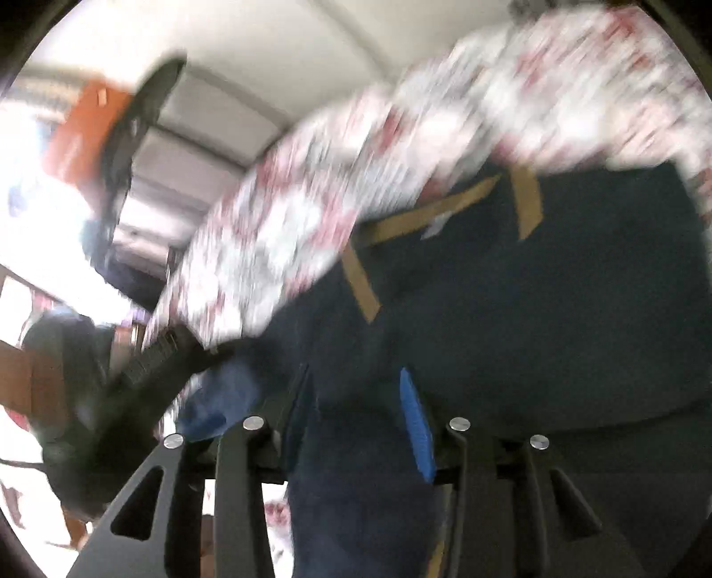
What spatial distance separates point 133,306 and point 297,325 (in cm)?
145.9

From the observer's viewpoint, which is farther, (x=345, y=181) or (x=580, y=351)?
(x=345, y=181)

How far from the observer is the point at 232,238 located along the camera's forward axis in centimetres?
37.8

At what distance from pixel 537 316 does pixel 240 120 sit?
86.4cm

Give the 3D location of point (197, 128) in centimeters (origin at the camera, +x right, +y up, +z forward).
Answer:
(-49.6, 53.6, 61.1)

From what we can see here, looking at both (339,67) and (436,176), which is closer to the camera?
(436,176)

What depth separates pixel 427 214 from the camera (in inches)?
8.38

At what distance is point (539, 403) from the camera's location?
0.426 feet

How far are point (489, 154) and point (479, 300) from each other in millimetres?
119

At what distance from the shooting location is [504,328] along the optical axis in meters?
0.157

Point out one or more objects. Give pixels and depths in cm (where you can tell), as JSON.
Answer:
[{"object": "orange box", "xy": [85, 134]}, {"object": "sweater", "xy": [512, 289], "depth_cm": 15.7}]

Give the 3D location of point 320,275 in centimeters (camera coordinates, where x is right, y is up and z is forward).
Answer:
(-3.9, 2.7, 28.0)

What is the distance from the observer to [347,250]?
0.840 feet

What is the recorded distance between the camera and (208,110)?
0.564m

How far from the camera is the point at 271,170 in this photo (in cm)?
34.2

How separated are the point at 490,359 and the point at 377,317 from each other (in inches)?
3.81

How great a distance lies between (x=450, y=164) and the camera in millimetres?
198
